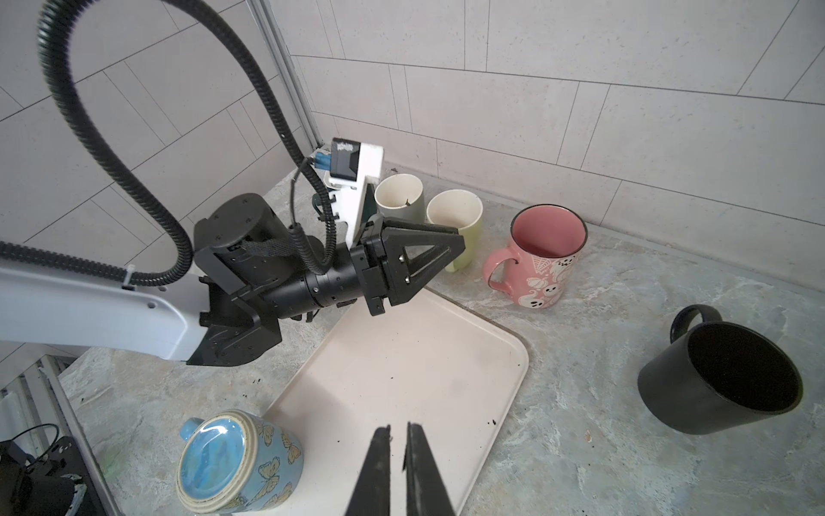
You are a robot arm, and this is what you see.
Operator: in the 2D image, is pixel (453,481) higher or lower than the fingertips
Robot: Pixel (453,481) is lower in the 2D image.
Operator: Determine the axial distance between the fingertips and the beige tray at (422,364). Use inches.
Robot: Still 10.1 in.
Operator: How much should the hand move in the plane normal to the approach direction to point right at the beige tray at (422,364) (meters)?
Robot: You'd move 0.039 m right and 0.202 m down.
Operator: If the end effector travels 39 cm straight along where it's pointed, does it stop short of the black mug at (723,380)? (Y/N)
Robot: N
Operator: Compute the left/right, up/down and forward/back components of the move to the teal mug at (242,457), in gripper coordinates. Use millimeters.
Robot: Move the gripper 148 mm left, 183 mm down and 117 mm forward.
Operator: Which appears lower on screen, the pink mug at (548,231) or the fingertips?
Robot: In the photo, the fingertips appear lower than the pink mug at (548,231).
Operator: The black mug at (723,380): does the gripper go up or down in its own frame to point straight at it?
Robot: Move the gripper down.
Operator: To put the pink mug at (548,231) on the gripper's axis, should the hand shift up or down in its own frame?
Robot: The gripper should go down.
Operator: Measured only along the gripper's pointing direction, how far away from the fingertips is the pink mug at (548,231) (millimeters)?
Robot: The pink mug at (548,231): 317 mm.
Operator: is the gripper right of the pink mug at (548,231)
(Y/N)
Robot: N
